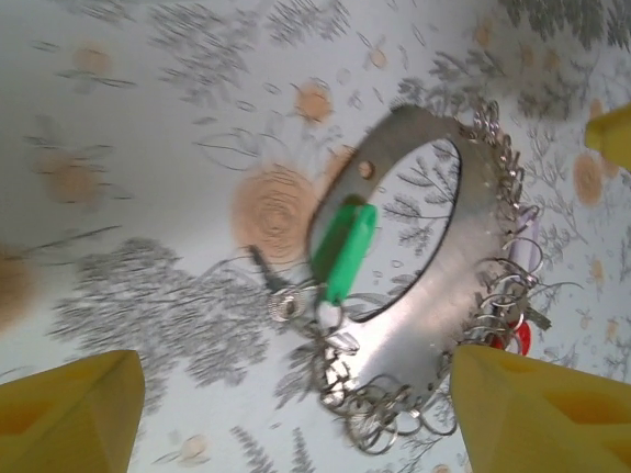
1. hand lined up w/ the metal plate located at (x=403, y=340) to within 4 cm? True or false?
False.
2. With 4.7 cm more along my pointing direction, would I still be short of the metal plate? True or false?
True.
